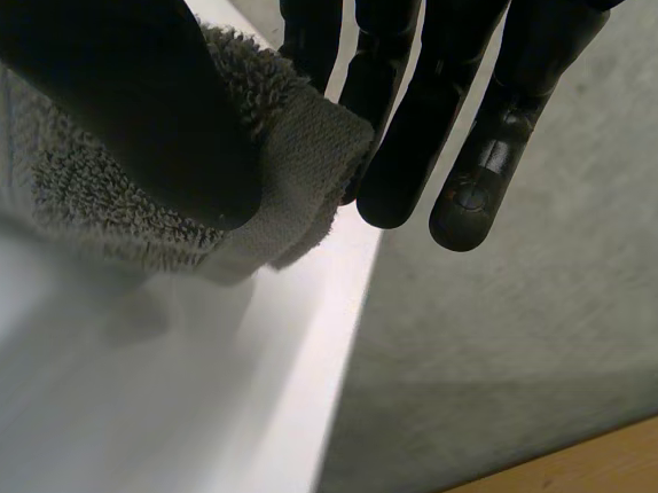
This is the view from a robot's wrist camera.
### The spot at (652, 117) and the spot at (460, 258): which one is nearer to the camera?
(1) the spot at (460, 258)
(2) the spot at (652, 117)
(2)

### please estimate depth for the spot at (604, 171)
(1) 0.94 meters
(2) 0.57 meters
(2)

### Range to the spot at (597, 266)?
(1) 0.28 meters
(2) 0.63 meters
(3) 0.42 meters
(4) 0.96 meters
(2)

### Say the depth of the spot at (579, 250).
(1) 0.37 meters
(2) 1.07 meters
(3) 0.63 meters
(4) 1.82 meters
(3)

